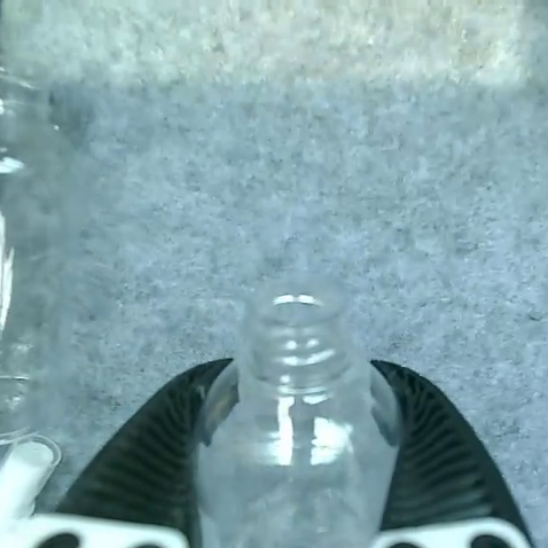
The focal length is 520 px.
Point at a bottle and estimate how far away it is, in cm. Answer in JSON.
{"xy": [5, 155], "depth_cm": 16.8}
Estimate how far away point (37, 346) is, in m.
0.187
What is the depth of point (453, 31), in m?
0.164
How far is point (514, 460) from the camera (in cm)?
21.1
